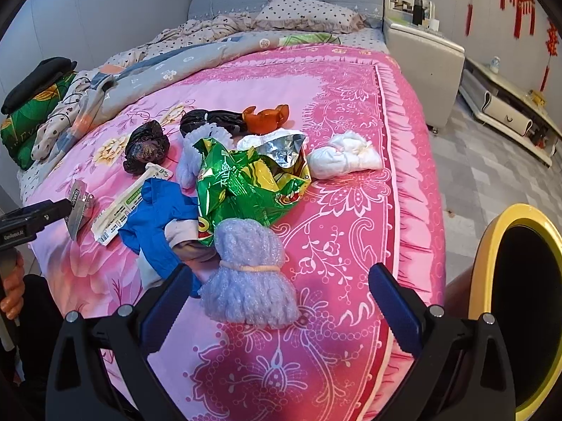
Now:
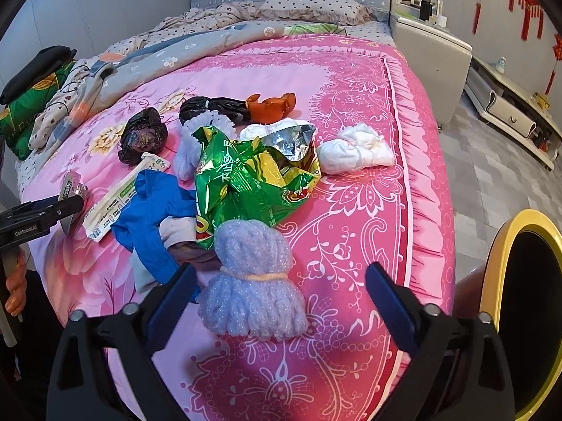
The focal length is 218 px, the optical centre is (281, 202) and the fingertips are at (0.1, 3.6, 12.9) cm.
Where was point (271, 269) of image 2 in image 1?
[264, 262]
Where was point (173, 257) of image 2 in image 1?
[177, 256]
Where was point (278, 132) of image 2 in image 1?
[271, 142]
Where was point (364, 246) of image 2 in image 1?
[353, 243]
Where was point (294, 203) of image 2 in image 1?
[286, 205]
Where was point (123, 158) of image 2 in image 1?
[128, 168]
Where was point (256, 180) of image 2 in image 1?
[251, 185]
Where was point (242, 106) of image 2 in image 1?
[238, 118]
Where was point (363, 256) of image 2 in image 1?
[351, 253]
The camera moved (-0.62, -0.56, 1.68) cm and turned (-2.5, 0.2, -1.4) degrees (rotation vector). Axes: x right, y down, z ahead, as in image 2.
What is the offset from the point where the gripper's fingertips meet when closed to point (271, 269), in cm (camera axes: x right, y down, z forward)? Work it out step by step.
Same point in image 1: (264, 262)
Lens distortion: small
Without the rotation = (264, 262) rotated by (2.5, -0.2, 1.4) degrees = (262, 251)
Disparity in y = 251 - 269 = -18 px
Pixels from centre = 251 - 202 = 49 px
Depth = (focal length · move down - pixels from centre · move ahead) / disparity = (218 · (-0.56) - 49 · 1.68) / (-18) = (-122.08 - 82.32) / (-18) = -204.4 / (-18) = 11.4 cm
Right of the camera = (x - centre x) · depth / focal length = (271 - 281) · 11.4 / 218 = -0.5 cm
Down from the camera = (y - centre y) · depth / focal length = (269 - 202) · 11.4 / 218 = 3.5 cm
From the fingertips = (right, down, depth) - fingertips = (-0.5, 3.5, 11.4) - (0.1, 3.6, 12.9) = (-0.6, -0.1, -1.5) cm
Would the fingertips close on that exact spot? yes
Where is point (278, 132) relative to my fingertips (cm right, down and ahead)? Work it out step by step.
Same point in image 1: (271, 142)
Lens distortion: small
Without the rotation = (271, 142) rotated by (2.5, -0.2, 1.4) degrees = (272, 131)
Disparity in x = 272 - 278 = -6 px, too small to triangulate
Depth by eye ≈ 18.0 cm
Right of the camera ≈ -0.3 cm
Down from the camera ≈ -6.0 cm
From the fingertips = (right, down, depth) - fingertips = (-0.3, -6.0, 18.0) - (0.1, 3.6, 12.9) = (-0.4, -9.6, 5.1) cm
Would the fingertips close on that exact spot? no
